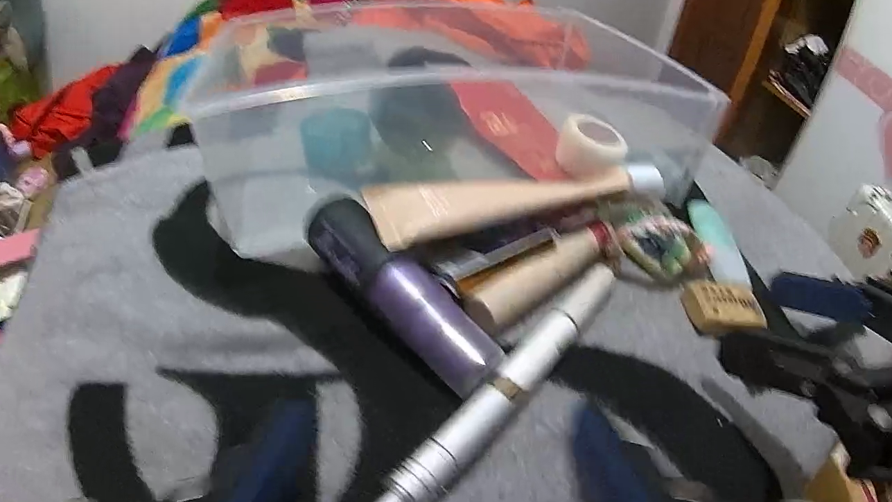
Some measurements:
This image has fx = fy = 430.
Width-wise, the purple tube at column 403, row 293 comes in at 2 centimeters.
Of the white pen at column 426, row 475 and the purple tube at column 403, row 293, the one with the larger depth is the purple tube.
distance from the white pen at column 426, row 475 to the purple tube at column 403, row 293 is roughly 6 centimeters
